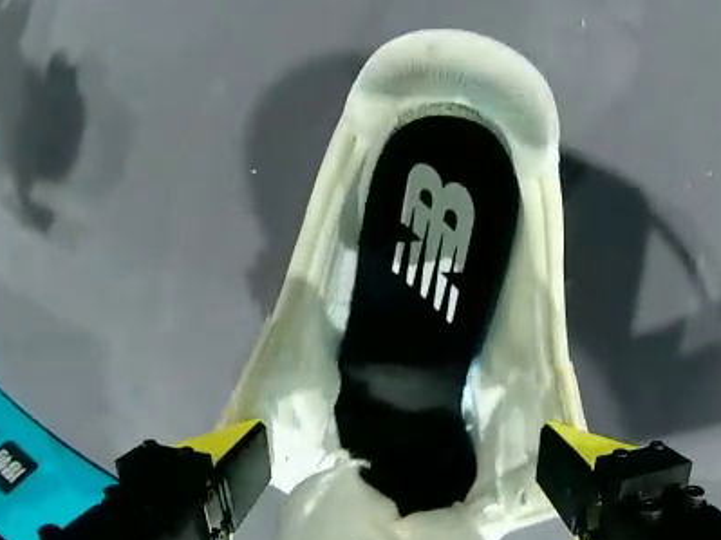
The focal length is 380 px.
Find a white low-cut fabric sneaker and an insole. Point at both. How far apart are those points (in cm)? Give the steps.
White low-cut fabric sneaker: pixel (405, 374), depth ≈ 16.0 cm
Insole: pixel (441, 206), depth ≈ 14.3 cm
Gap in the image plane ≈ 6.9 cm
Depth gap = 16.0 - 14.3 = 1.7 cm
Distance = √(gap in the image plane² + depth gap²) = √(6.9² + 1.7²) = 7.1 cm
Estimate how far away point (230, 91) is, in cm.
17.4
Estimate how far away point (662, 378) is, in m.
0.203
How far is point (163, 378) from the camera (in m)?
0.212
